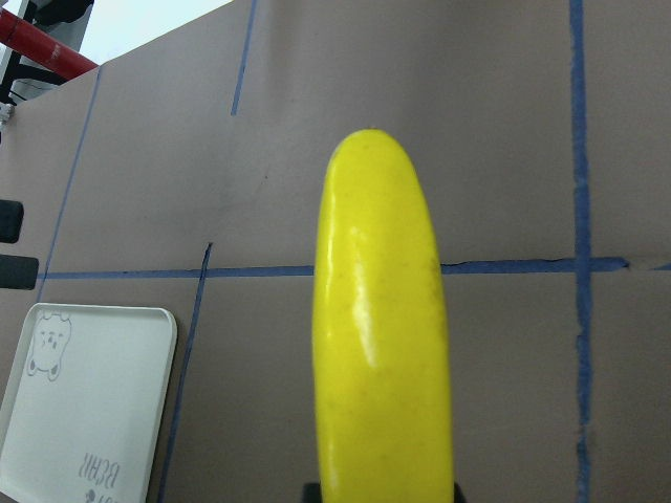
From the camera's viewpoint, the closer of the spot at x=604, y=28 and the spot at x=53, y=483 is the spot at x=604, y=28.
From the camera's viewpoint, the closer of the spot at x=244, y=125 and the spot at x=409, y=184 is the spot at x=409, y=184.
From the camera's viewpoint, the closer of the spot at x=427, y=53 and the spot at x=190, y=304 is the spot at x=427, y=53.
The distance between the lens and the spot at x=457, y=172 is 41.0 cm.
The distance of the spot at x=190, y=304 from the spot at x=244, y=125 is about 22.7 cm.
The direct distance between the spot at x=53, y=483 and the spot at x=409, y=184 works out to 69.2 cm.
